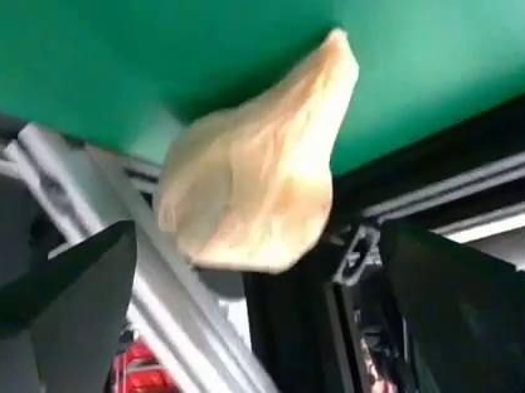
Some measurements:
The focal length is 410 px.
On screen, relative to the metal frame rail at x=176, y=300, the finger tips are higher.
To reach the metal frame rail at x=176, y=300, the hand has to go left.
